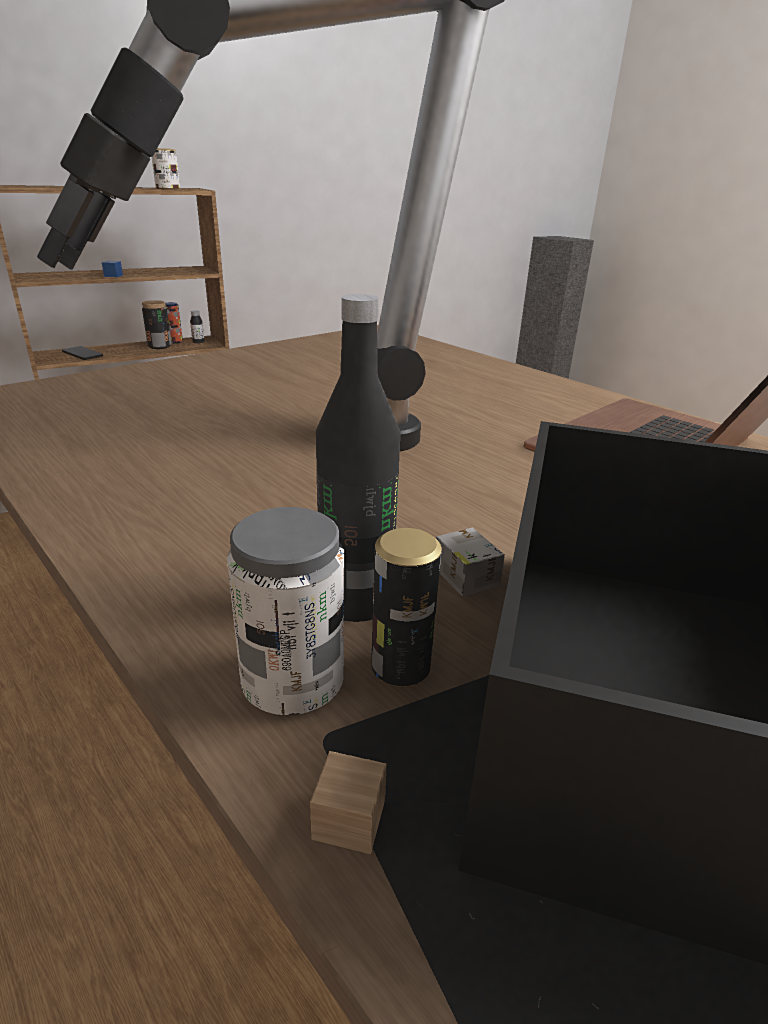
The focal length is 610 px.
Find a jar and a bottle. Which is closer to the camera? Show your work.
Jar: pixel (288, 608), depth ≈ 44.2 cm
Bottle: pixel (358, 455), depth ≈ 51.9 cm
Depths: 44.2 < 51.9
Answer: jar
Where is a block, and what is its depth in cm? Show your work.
Pixel: (348, 802)
Edges: (314, 793), (381, 809)
Apparent size = √((381 − 314)² + (809 − 793)²) = 69 px
Physical size ≈ 4.5 cm
Distance = focal length × physical size / apparent size = 610 × 4.5 / 69 = 39.8 cm
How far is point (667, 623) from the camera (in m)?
0.615
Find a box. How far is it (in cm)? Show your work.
Pixel: (470, 561)
Edges: (464, 530), (479, 591)
Apparent size = √((479 − 464)² + (591 − 530)²) = 63 px
Physical size ≈ 7.0 cm
Distance = focal length × physical size / apparent size = 610 × 7.0 / 63 = 67.8 cm
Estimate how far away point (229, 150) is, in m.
2.409
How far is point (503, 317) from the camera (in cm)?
344.2
